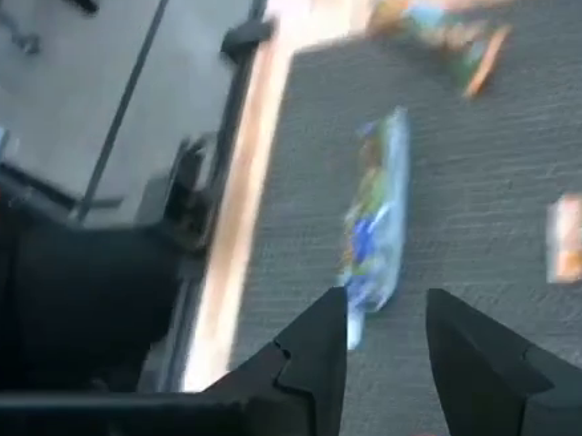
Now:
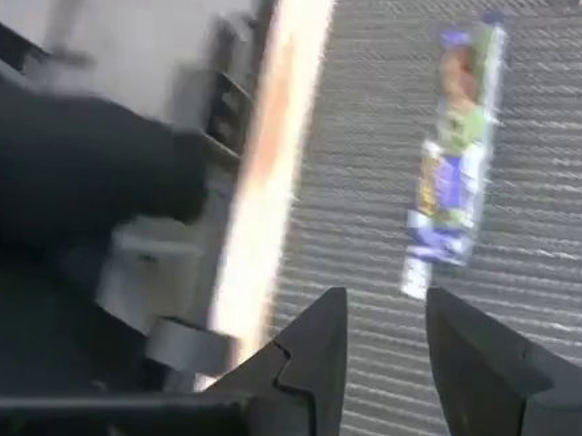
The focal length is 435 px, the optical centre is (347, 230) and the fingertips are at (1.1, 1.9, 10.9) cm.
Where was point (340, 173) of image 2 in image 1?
[282, 251]
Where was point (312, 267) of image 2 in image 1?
[262, 331]
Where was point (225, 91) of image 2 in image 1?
[187, 191]
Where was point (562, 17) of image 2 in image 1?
[446, 106]
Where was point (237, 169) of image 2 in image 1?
[203, 257]
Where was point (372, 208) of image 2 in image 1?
[308, 277]
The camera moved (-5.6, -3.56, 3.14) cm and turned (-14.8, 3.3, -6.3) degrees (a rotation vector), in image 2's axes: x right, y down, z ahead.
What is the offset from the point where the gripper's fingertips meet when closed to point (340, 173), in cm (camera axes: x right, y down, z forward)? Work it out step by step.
In image 1: (282, 251)
Lens distortion: small
With the camera's turn undone = (282, 251) rotated by (14.8, -3.3, 6.3) degrees = (259, 128)
Shift in x = 259 − 340 = -81 px
Pixels from centre = 259 − 347 = -88 px
Depth = (focal length × move right − pixels from centre × move ahead) / shift = (435 × (-5.6) − (-88) × 3.14) / (-81) = (-2436 − (-276.32)) / (-81) = -2159.68 / (-81) = 26.7 cm
Right of the camera = (x − centre x) × depth / focal length = (340 − 347) × 26.7 / 435 = -0.4 cm
Down from the camera = (y − centre y) × depth / focal length = (173 − 230) × 26.7 / 435 = -3.5 cm
From the fingertips = (right, down, depth) − fingertips = (-0.4, -3.5, 26.7) − (1.1, 1.9, 10.9) = (-1.5, -5.4, 15.8) cm
Is that point where the fingertips would close? no
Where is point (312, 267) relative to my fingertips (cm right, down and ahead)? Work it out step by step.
In image 1: (262, 331)
Lens distortion: small
With the camera's turn undone = (262, 331) rotated by (14.8, -3.3, 6.3) degrees = (233, 206)
Shift in x = 233 − 312 = -79 px
Pixels from centre = 233 − 347 = -114 px
Depth = (focal length × move right − pixels from centre × move ahead) / shift = (435 × (-5.6) − (-114) × 3.14) / (-79) = (-2436 − (-357.96)) / (-79) = -2078.04 / (-79) = 26.3 cm
Right of the camera = (x − centre x) × depth / focal length = (312 − 347) × 26.3 / 435 = -2.1 cm
Down from the camera = (y − centre y) × depth / focal length = (267 − 230) × 26.3 / 435 = 2.2 cm
From the fingertips = (right, down, depth) − fingertips = (-2.1, 2.2, 26.3) − (1.1, 1.9, 10.9) = (-3.2, 0.3, 15.4) cm
Is that point where the fingertips would close? no
